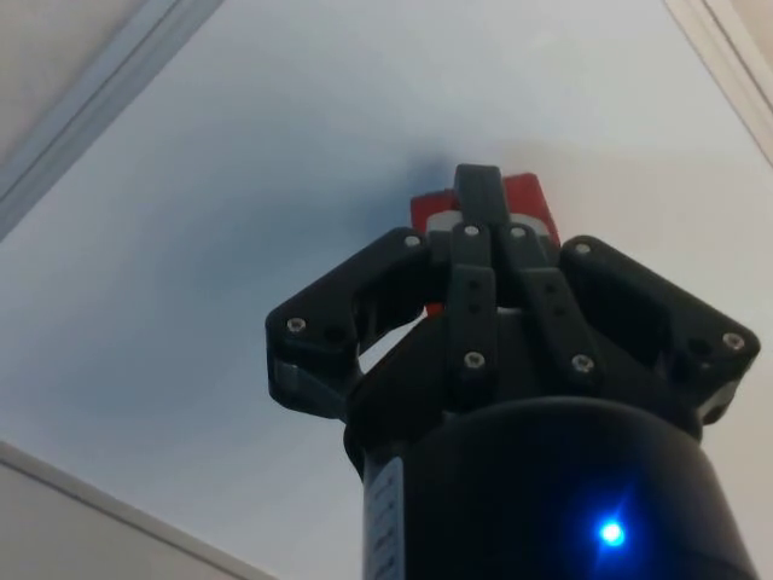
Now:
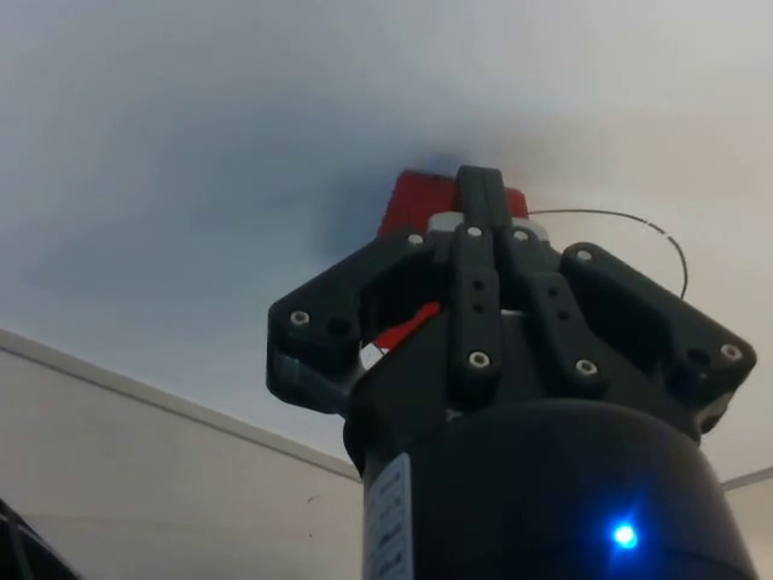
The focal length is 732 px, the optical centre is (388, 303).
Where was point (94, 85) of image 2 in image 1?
[226, 280]
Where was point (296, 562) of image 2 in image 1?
out of view
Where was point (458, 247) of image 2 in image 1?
moved
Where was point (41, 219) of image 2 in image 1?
[153, 382]
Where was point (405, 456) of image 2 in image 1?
moved
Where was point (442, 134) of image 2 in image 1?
hidden
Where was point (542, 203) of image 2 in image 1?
hidden
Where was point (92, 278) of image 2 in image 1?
[180, 434]
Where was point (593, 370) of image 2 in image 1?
moved
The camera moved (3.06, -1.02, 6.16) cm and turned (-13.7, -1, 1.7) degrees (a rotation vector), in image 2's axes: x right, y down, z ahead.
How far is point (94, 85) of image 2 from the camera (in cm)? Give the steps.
In image 1: (226, 280)
Lens distortion: small
Without the rotation = (226, 280) rotated by (13.7, 1, -1.7) degrees = (230, 105)
Parallax in x = 230 - 94 = 136 px
Pixels from centre = 230 - 388 = -158 px
Depth = (focal length × move right - pixels from centre × move ahead) / parallax = (732 × 3.06 - (-158) × 6.16) / 136 = (2239.92 - (-973.28)) / 136 = 3213.2 / 136 = 23.6 cm
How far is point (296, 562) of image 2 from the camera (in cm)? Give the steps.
In image 1: out of view, so can't triangulate
Depth by eye ≈ 67.1 cm
